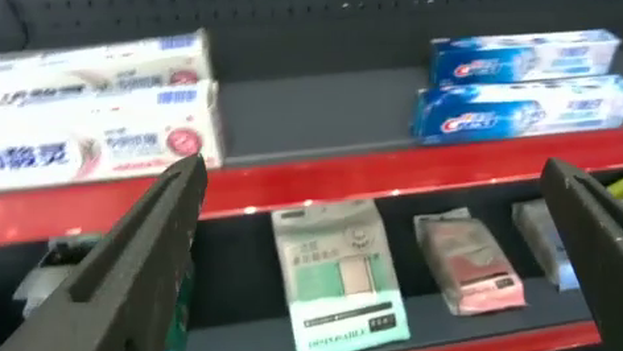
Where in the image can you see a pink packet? [469, 263]
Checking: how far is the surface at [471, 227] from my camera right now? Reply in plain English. The depth of the surface at [471, 227] is 75.7 cm.
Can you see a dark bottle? no
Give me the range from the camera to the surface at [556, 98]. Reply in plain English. The distance between the lens and the surface at [556, 98] is 35.6 cm.
